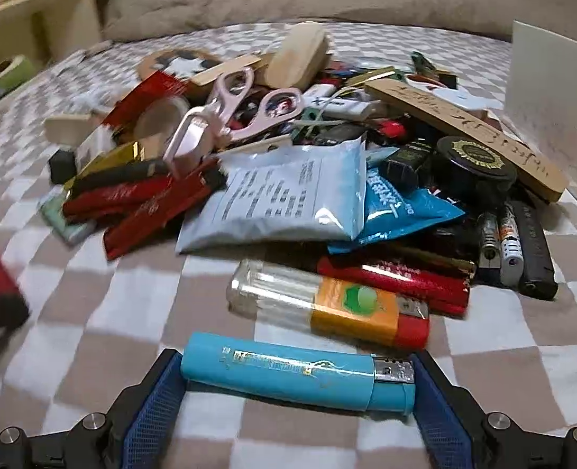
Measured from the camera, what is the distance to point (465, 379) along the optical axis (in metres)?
0.095

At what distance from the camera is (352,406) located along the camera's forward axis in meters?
0.090

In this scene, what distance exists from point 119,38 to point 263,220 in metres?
1.089

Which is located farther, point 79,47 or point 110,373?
point 79,47

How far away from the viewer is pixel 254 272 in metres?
0.137

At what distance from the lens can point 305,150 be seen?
0.576ft

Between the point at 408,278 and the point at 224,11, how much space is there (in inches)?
39.76

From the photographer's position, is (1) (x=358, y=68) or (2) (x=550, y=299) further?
(1) (x=358, y=68)

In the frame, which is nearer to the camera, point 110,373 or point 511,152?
point 110,373

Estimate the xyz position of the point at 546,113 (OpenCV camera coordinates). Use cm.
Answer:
(22.0, -11.3, 20.4)

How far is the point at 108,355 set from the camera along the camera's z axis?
0.112 m

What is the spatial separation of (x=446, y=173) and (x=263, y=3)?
0.946 metres

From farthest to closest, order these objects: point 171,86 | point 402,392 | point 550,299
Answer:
point 171,86 → point 550,299 → point 402,392

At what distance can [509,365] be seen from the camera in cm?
9.6

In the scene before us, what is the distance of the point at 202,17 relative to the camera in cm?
81.5

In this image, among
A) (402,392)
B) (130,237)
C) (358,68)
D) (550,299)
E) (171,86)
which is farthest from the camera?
(358,68)

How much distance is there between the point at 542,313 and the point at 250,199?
5.86 inches

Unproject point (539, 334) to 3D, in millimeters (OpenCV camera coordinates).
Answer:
(106, 39, 104)

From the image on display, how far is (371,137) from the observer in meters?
0.220

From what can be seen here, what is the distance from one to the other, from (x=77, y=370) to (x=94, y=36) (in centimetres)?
118.8

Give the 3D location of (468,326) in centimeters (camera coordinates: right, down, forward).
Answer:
(7.3, 3.5, 11.3)

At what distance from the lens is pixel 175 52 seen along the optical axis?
30.0 centimetres

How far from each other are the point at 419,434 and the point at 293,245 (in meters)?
0.098
